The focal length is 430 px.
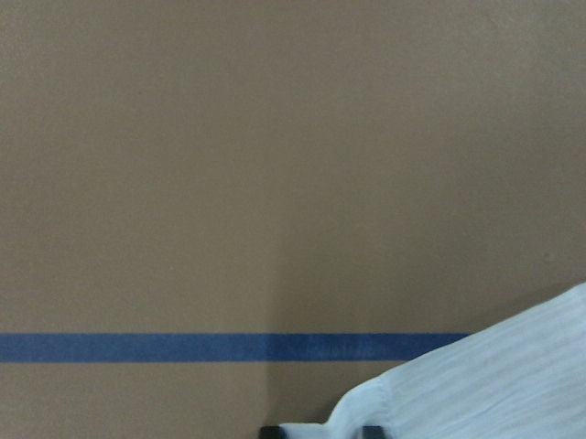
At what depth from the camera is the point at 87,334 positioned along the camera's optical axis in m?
0.14

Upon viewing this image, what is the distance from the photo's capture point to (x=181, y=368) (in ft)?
0.48

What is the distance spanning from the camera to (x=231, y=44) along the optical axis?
149mm

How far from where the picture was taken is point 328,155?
5.97 inches

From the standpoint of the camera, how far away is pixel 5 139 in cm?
14.3

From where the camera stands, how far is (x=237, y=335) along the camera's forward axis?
0.15m

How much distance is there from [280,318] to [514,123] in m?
0.11

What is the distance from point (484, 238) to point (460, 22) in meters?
0.08

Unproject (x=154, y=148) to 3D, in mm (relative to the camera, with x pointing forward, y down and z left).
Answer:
(147, -25, 48)

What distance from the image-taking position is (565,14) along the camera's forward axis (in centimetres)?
15.9

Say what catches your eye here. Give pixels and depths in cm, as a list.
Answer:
- cuff (494, 383): 15.3 cm

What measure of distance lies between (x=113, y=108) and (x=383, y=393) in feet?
0.45

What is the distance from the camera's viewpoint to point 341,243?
0.15 metres

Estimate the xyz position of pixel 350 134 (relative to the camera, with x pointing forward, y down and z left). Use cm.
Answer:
(15.2, -3.1, -2.0)

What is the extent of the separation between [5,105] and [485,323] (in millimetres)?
185
